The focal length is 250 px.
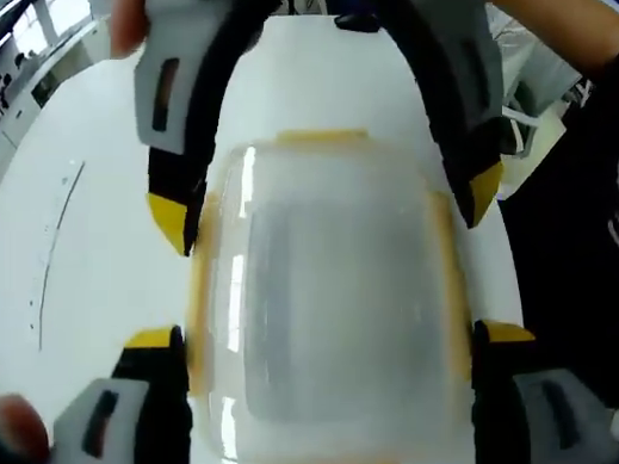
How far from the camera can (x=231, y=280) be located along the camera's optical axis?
0.20 metres

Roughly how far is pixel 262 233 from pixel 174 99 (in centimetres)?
15.3

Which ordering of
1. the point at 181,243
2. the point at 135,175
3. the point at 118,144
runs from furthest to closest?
the point at 118,144
the point at 135,175
the point at 181,243

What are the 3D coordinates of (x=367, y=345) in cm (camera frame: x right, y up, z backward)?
(4.3, -8.8, -17.7)

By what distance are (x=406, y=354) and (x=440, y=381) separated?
4.2 cm

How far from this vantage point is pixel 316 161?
9.63 inches

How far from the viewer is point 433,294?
190 millimetres

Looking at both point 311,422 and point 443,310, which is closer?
point 311,422

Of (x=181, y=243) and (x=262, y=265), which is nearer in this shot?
(x=181, y=243)

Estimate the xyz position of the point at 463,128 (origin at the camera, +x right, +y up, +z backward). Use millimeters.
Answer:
(60, 40, -79)

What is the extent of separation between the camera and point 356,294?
0.19m

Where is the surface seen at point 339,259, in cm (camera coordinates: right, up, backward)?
(2.4, -2.3, -20.5)

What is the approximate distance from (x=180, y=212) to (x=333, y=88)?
0.28 m

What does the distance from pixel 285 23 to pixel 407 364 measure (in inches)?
24.16

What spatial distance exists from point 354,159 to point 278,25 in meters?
0.41

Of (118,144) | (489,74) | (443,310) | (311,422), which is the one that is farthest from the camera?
(118,144)

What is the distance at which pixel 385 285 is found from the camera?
0.641ft

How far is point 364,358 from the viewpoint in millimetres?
173

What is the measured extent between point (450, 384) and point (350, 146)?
0.25m

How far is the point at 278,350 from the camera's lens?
17.8 cm

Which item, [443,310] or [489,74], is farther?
[443,310]

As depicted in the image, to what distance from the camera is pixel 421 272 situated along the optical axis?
7.79 inches

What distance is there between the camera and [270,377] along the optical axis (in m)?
0.17
